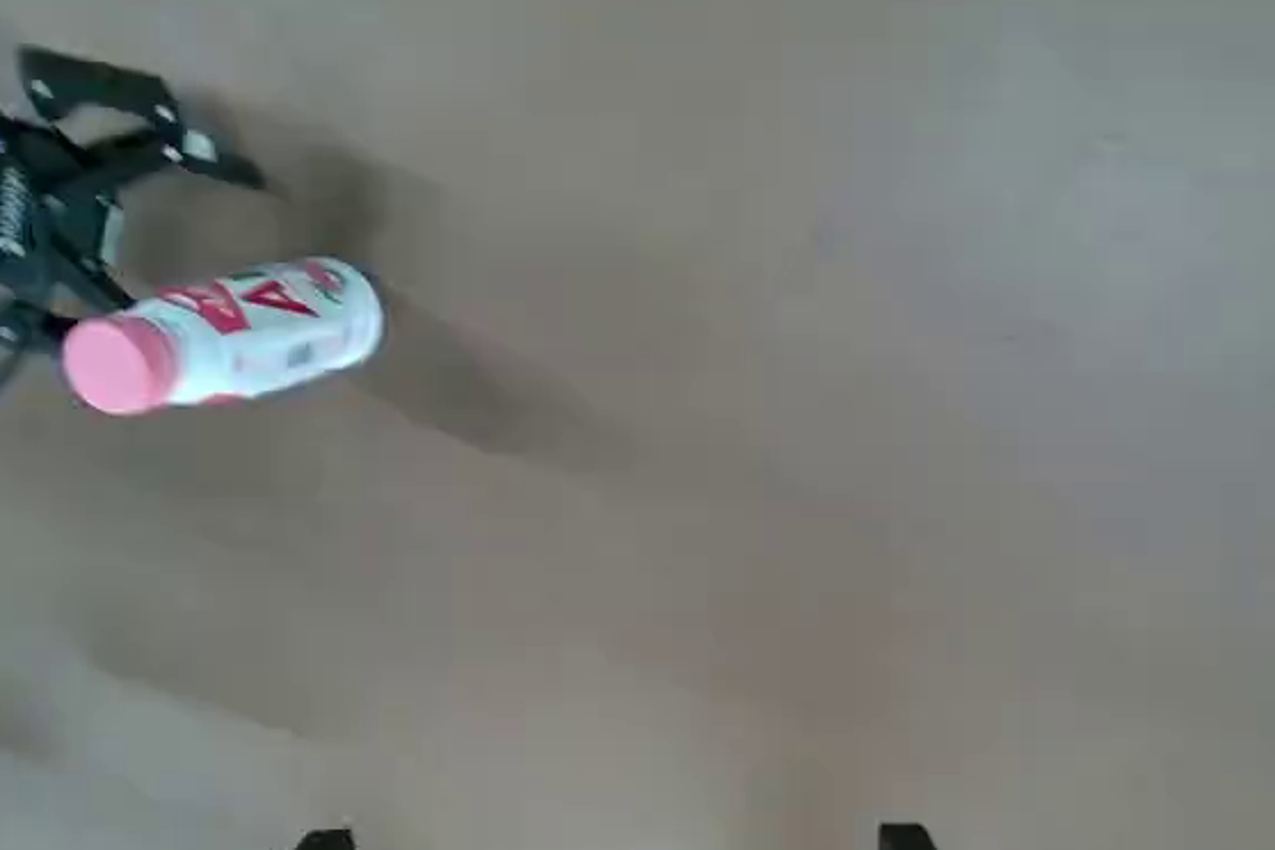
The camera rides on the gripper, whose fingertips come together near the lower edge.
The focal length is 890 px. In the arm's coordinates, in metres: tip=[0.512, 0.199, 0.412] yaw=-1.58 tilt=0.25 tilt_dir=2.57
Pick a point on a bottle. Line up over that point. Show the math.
Bottle: pixel (263, 330)
Going straight down, the gripper lands at: (750, 400)
Offset right in the picture ≈ -0.231 m
Offset up in the picture ≈ 0.055 m
Picture right, in the arm's axes = (cos(yaw), sin(yaw)) = (cos(-1.58), sin(-1.58)) = (-0.009, -1.000)
Picture up, in the arm's axes = (-sin(yaw), cos(yaw)) = (1.000, -0.009)
Move = offset right × picture right + offset up × picture up = -0.231 × (-0.009, -1.000) + 0.055 × (1.000, -0.009) = (0.057, 0.231) m
Target = tip + move = (0.512, 0.199) + (0.057, 0.231) = (0.569, 0.430) m
Length of the move = √(0.057² + 0.231²) = 0.238 m
Already lined up (within 0.02 m)? 0.238 ≥ 0.02, so no
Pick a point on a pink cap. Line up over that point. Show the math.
Pink cap: pixel (119, 364)
Going straight down, the gripper lands at: (750, 400)
Offset right in the picture ≈ -0.249 m
Offset up in the picture ≈ 0.050 m
Picture right, in the arm's axes = (cos(yaw), sin(yaw)) = (cos(-1.58), sin(-1.58)) = (-0.009, -1.000)
Picture up, in the arm's axes = (-sin(yaw), cos(yaw)) = (1.000, -0.009)
Move = offset right × picture right + offset up × picture up = -0.249 × (-0.009, -1.000) + 0.050 × (1.000, -0.009) = (0.052, 0.249) m
Target = tip + move = (0.512, 0.199) + (0.052, 0.249) = (0.564, 0.448) m
Length of the move = √(0.052² + 0.249²) = 0.254 m
Already lined up (within 0.02 m)? 0.254 ≥ 0.02, so no
